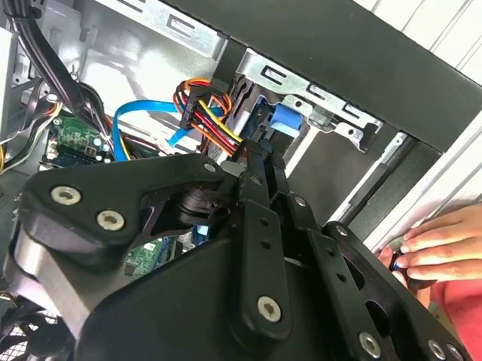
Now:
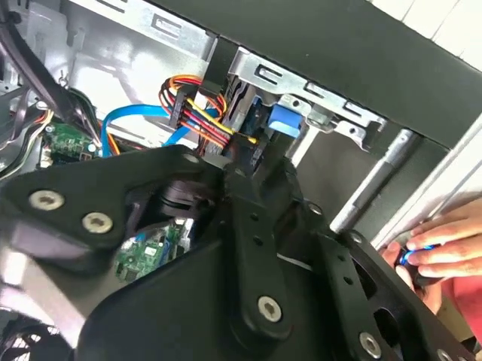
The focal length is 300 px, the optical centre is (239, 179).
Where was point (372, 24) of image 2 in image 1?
[372, 32]
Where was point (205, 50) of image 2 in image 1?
[216, 50]
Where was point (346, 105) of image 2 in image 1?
[345, 107]
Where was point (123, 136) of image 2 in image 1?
[128, 132]
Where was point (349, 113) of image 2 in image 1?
[348, 114]
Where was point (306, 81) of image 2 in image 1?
[309, 83]
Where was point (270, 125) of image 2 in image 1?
[272, 125]
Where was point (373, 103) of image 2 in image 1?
[371, 106]
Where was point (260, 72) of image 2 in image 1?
[266, 73]
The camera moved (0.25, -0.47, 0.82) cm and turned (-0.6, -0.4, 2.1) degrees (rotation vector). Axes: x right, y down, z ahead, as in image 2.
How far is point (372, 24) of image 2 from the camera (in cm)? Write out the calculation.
Same point in image 1: (372, 32)
Lens distortion: small
With the camera's turn undone = (372, 32) rotated by (0.6, 0.4, -2.1) degrees = (370, 23)
Shift in x = 370 − 372 = -2 px, too small to triangulate
Depth by eye ≈ 12.2 cm
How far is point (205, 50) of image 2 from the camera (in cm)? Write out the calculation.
Same point in image 1: (216, 50)
Lens distortion: small
With the camera's turn undone = (216, 50) rotated by (0.6, 0.4, -2.1) degrees = (213, 47)
Shift in x = 213 − 205 = 8 px, too small to triangulate
Depth by eye ≈ 12.7 cm
